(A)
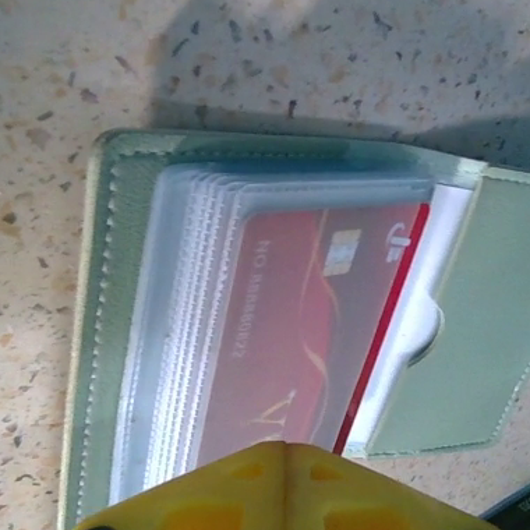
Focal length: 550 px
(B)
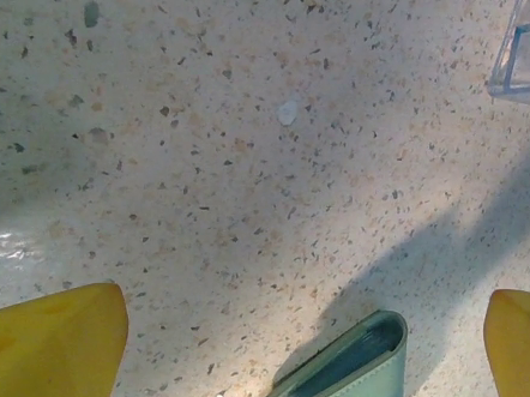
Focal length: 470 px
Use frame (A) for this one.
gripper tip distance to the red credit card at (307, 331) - 1.4 inches
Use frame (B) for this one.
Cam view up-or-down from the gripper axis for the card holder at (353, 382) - Down
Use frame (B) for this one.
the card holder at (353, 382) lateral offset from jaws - Right 0.8 inches
